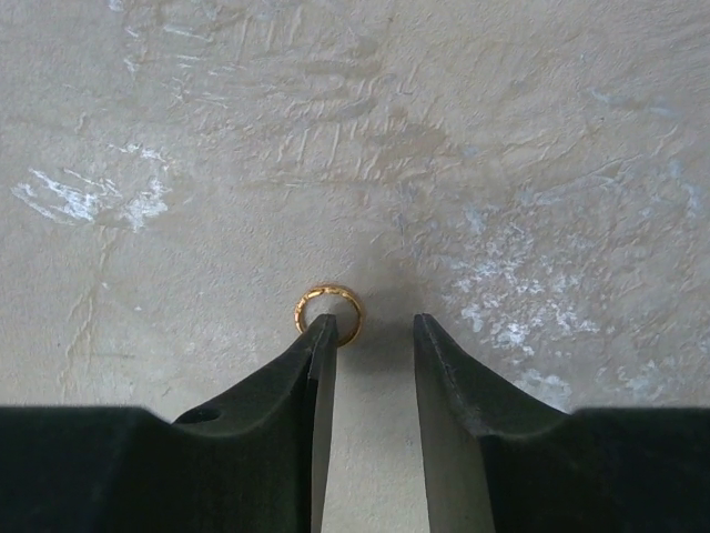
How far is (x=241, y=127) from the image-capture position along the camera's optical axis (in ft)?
0.456

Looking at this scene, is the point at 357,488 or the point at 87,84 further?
the point at 357,488

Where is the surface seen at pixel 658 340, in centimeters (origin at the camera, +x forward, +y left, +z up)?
(14.8, -9.7, -2.4)

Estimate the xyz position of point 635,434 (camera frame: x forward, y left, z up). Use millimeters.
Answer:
(32, -19, -11)

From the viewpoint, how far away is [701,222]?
138 mm

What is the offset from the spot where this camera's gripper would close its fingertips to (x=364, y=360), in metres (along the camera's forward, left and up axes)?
(0.006, 0.003, -0.013)

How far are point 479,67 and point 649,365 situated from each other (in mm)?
108

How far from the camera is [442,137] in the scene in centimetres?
13.6

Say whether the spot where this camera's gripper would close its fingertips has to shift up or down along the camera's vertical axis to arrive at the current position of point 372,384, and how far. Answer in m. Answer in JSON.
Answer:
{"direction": "down", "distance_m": 0.021}

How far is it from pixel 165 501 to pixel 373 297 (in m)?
0.113

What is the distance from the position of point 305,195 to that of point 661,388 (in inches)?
5.16

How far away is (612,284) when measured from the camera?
0.473ft

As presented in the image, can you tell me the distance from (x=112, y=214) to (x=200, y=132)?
37 millimetres

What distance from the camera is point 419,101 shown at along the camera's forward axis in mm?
134

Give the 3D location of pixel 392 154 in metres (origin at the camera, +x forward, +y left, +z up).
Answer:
(0.138, -0.011, 0.032)

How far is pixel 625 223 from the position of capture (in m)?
0.139

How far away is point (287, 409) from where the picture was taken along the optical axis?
0.258 feet

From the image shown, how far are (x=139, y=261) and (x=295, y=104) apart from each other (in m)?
0.068

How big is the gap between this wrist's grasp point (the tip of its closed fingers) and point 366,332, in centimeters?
0.6

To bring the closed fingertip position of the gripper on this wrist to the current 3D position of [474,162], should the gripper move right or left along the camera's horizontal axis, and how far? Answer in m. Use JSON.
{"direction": "right", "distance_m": 0.028}

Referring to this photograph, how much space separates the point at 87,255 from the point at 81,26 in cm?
6.5

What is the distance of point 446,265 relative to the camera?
0.478 feet

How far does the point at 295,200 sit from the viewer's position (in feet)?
0.471

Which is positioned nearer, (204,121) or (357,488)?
(204,121)
